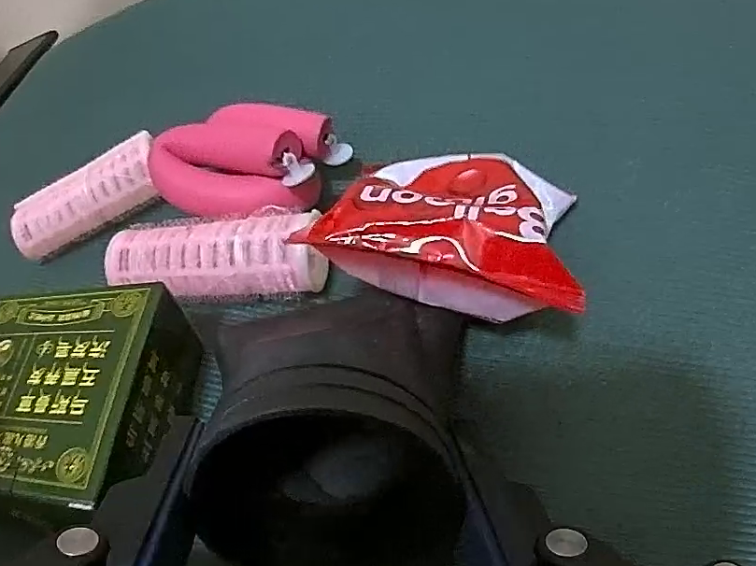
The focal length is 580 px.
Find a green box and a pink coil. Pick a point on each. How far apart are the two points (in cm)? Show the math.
Green box: at (70, 391), depth ~ 13.1 cm
Pink coil: at (235, 257), depth ~ 16.3 cm
Offset in the image plane ~ 5.1 cm
Depth offset = 16.3 - 13.1 = 3.2 cm
Total distance = sqrt(offset in the image plane**2 + depth offset**2) = sqrt(5.1**2 + 3.2**2) = 6.0 cm
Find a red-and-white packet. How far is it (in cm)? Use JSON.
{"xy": [454, 232], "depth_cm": 12.7}
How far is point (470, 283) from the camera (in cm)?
12.4
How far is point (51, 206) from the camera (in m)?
0.213
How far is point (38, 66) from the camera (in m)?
0.382
